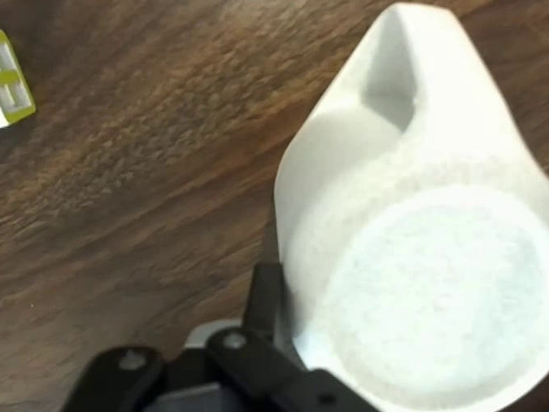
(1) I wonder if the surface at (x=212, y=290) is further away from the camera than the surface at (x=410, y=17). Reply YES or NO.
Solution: YES
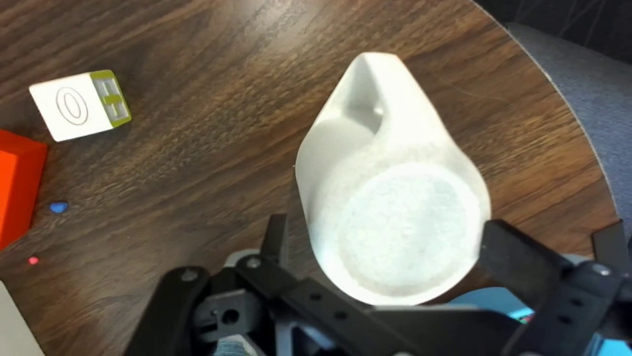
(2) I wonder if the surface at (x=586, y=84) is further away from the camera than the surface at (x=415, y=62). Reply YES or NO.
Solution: YES
